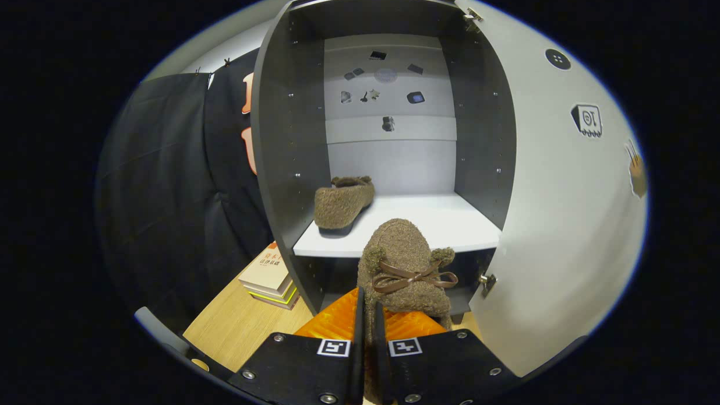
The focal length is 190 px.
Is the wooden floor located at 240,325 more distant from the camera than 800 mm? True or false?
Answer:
false
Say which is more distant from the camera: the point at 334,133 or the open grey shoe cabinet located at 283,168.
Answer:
the point at 334,133
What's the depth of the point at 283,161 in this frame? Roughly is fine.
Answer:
258 mm
